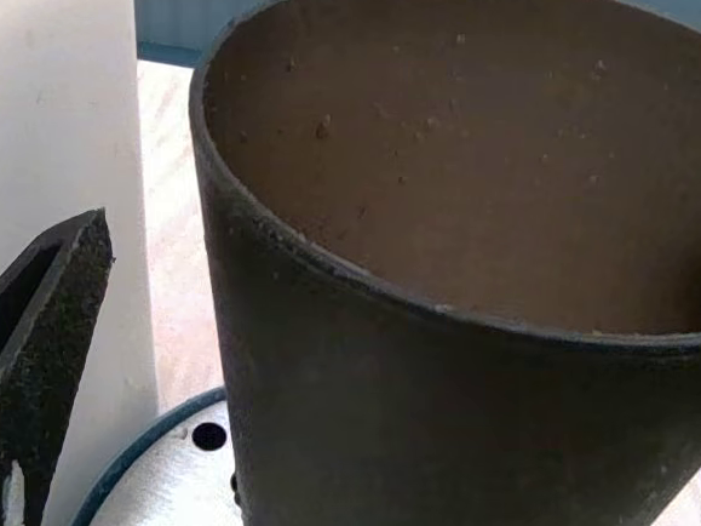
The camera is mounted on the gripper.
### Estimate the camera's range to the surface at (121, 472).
Approximately 7.1 inches.

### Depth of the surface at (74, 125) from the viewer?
Approximately 5.2 inches.

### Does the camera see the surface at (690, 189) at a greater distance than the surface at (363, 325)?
Yep.

